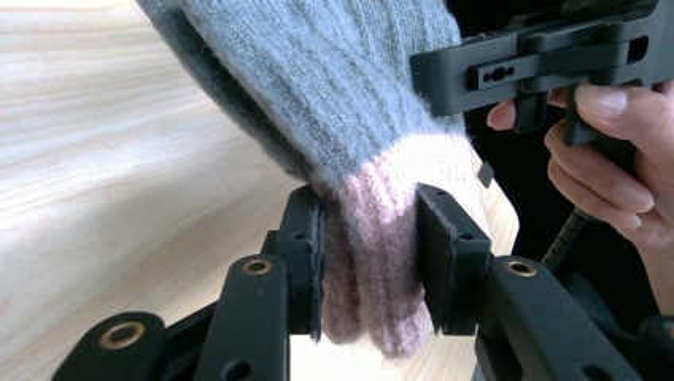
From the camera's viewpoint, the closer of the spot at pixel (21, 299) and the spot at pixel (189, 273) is the spot at pixel (21, 299).
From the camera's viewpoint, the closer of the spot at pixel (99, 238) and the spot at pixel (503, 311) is the spot at pixel (503, 311).
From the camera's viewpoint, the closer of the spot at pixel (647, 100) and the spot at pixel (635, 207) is the spot at pixel (647, 100).
